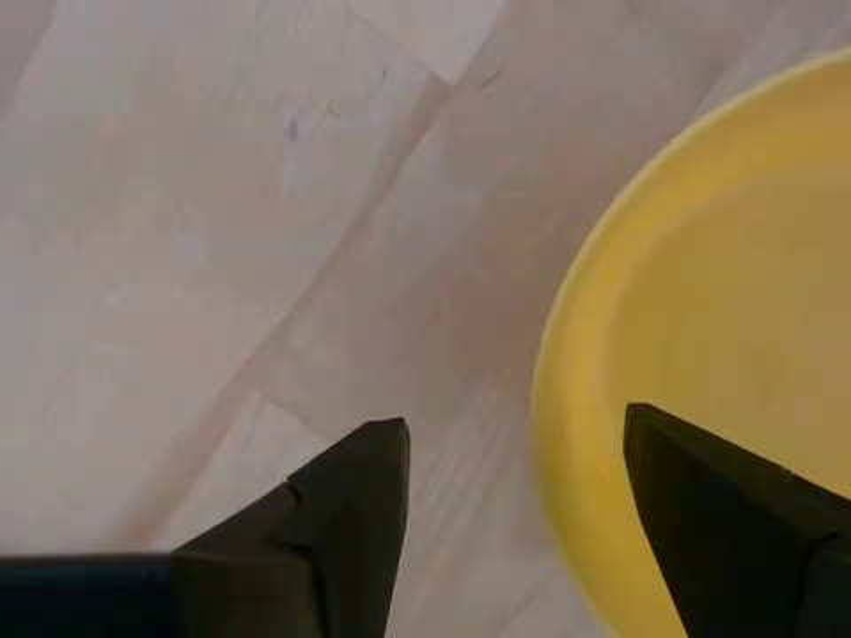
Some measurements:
The bright yellow mini bowl at (791,298): offset from the fingertips, in the hand frame?
=> 68 millimetres to the right, then 15 millimetres up, then 33 millimetres forward
